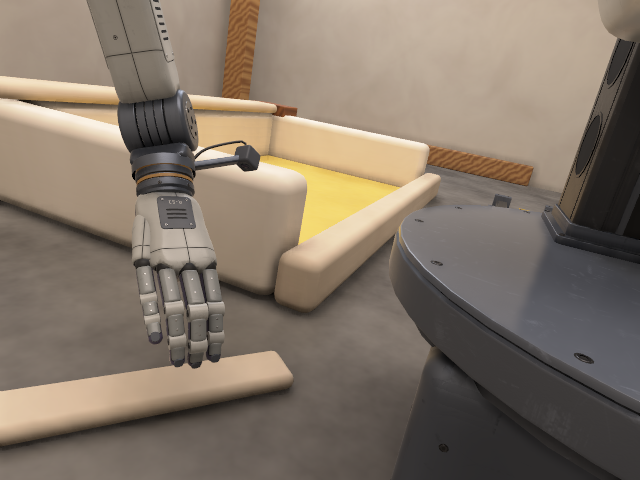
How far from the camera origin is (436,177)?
6.092ft

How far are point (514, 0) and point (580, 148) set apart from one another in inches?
111.16

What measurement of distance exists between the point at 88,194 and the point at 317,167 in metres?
1.277

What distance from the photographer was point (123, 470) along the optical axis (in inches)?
15.81

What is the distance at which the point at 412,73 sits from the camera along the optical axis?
3066 millimetres

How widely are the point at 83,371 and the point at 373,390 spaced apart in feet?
1.170

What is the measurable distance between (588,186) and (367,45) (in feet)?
10.020

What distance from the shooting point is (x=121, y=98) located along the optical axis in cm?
45.4

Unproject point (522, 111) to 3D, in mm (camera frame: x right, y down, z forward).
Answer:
(1321, -838, 2857)

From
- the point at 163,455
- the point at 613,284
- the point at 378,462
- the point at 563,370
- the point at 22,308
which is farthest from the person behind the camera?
the point at 22,308

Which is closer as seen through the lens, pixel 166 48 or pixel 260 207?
pixel 166 48

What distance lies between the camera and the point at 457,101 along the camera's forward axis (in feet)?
9.826

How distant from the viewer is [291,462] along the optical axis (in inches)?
17.44

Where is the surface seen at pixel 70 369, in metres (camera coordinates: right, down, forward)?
(-0.293, 0.152, 0.515)

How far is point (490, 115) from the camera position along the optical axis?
9.632 ft

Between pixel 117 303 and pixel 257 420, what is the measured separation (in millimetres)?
317

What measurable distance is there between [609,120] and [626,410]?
0.298 metres

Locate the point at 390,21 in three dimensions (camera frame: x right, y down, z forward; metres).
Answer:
(0.490, -1.518, 3.043)

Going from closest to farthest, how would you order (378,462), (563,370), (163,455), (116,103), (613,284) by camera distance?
(563,370) < (613,284) < (163,455) < (378,462) < (116,103)

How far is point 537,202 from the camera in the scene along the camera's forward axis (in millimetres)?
2328

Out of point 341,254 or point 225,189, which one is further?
point 341,254

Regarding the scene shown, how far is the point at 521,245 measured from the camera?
1.247 feet

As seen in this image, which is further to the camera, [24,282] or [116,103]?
[116,103]
